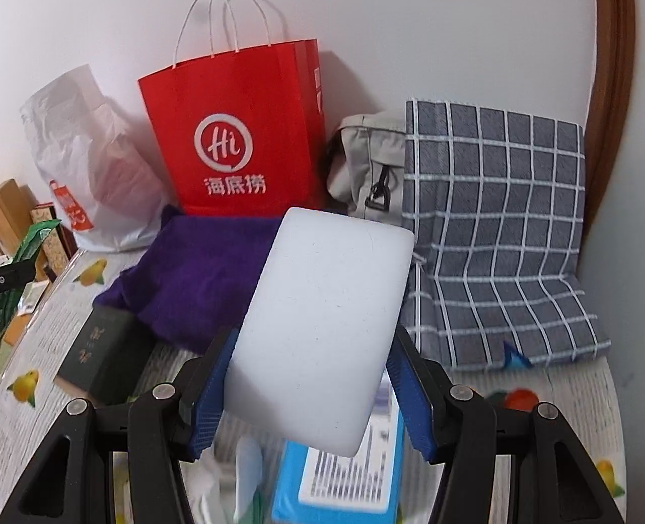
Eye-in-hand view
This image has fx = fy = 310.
How far is the dark green book at x=98, y=348 from me, looking through this camera? Reply in plain English. -> 10.3 in from the camera.
Camera-wise, the blue box at x=342, y=494 or the grey checked cushion at x=497, y=231, which is closer? Reply in plain English. -> Pretty sure it's the blue box.
The white foam sponge block at x=322, y=332 — depth? Reply in plain English. -> It's about 3.8 in away.
Say whether the grey pouch at x=372, y=166 is located less than 33 in from the camera that shot this. Write 1 for yes and 0 for no. -> 1
is the spot at pixel x=406, y=318 more distant from the lens than the spot at pixel x=239, y=220
Write 1 for yes and 0 for no. -> 0
Estimate the true distance between the blue box at x=342, y=494 and the dark green book at x=98, y=348. Reply in plain English. -> They're about 11.0 in apart.
From where this photo was taken, how far away is the spot at pixel x=425, y=160? Reply in plain English. -> Estimated at 11.9 in.
